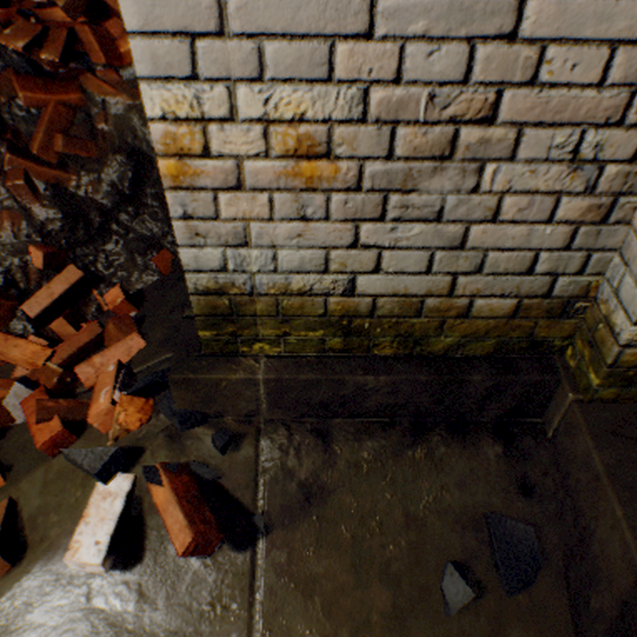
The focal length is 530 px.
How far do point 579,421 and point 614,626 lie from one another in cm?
59

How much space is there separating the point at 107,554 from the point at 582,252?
1742 mm

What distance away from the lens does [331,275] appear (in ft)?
5.43

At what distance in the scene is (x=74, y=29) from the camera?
9.13 feet

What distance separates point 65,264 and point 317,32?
6.54ft

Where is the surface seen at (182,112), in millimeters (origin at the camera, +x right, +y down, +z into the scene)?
(-324, -487, 1316)

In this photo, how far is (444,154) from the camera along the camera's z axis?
138 cm

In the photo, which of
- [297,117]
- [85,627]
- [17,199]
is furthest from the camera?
[17,199]

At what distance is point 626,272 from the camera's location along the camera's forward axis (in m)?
1.53

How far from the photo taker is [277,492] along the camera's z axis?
1852mm

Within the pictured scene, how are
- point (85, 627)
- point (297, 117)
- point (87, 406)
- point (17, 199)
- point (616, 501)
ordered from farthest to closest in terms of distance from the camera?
point (17, 199), point (87, 406), point (85, 627), point (616, 501), point (297, 117)

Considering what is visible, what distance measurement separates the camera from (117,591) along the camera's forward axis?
1.74 meters

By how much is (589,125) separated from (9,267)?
8.26 ft

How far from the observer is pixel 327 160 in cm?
140

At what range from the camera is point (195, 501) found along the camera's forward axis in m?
1.69

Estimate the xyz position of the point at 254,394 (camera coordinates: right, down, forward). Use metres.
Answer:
(-0.23, 0.28, 1.88)

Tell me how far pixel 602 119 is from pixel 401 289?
691mm

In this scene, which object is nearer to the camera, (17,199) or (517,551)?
(517,551)

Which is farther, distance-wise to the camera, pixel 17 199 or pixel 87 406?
pixel 17 199

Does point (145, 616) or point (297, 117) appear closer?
point (297, 117)

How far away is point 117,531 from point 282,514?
1.80ft

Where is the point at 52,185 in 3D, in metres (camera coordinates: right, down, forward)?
(-1.30, -0.64, 2.68)

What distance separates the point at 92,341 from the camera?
2.49 m
